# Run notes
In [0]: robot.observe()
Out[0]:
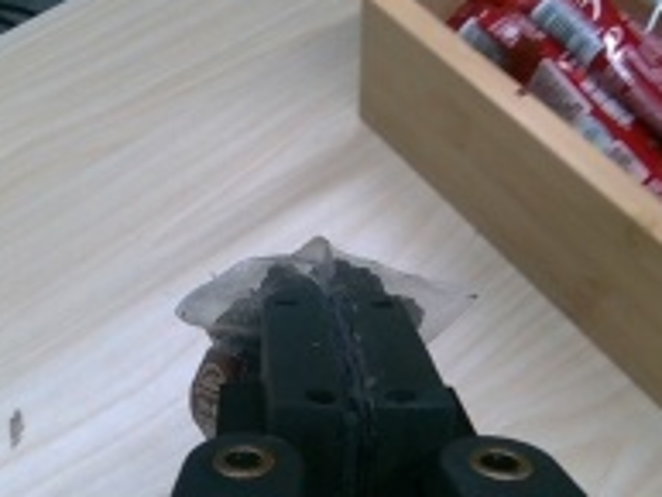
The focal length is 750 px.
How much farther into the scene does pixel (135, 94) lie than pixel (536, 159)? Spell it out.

Eleven centimetres

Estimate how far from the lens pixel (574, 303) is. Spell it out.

Thirty centimetres

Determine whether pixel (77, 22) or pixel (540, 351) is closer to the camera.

Pixel (540, 351)

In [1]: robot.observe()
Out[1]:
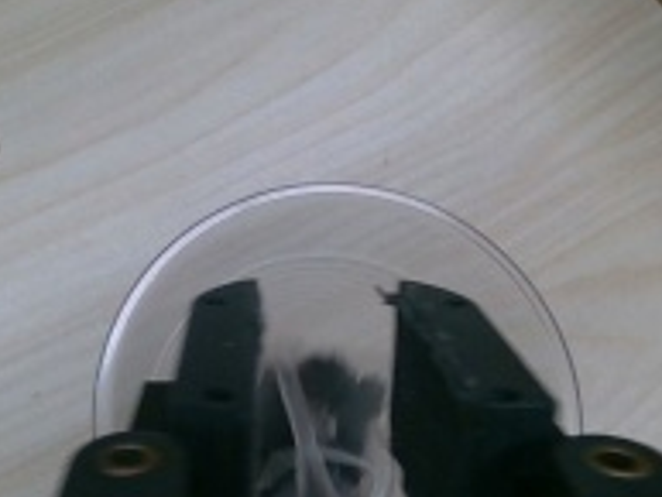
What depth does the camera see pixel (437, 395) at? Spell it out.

Nine centimetres

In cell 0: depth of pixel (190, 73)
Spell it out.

Forty centimetres

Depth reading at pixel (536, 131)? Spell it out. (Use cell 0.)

Twenty-seven centimetres

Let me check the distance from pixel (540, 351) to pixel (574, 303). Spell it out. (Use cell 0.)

Two centimetres

